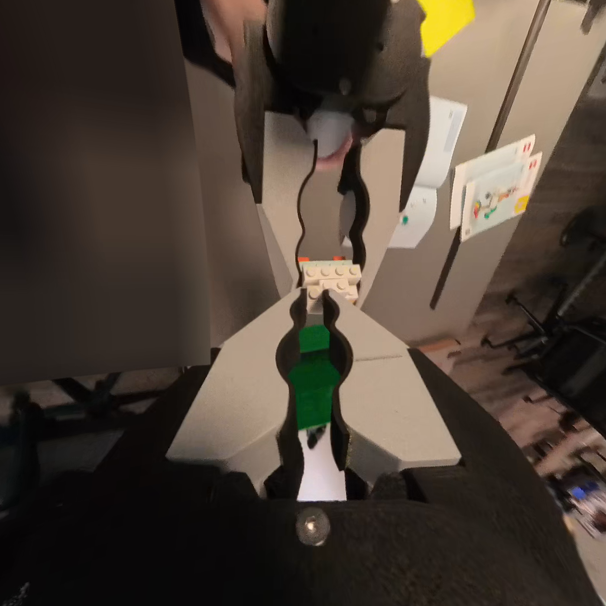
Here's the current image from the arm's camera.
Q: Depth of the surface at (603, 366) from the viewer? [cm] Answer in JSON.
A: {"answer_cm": 159.2}
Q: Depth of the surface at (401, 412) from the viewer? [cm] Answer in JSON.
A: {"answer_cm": 7.2}
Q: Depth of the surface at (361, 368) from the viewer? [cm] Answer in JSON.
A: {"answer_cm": 8.7}
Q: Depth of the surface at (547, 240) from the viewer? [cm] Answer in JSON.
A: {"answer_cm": 179.8}
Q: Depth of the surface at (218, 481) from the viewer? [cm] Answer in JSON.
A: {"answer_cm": 6.0}
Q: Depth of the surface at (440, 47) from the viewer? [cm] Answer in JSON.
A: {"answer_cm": 44.0}
